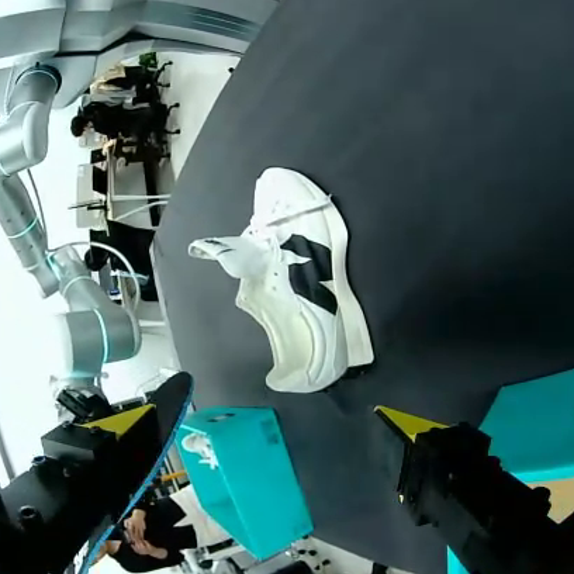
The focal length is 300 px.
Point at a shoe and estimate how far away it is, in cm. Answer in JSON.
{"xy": [289, 258], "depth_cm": 32.2}
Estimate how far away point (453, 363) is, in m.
0.249
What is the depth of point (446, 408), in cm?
25.7
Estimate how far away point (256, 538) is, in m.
0.425
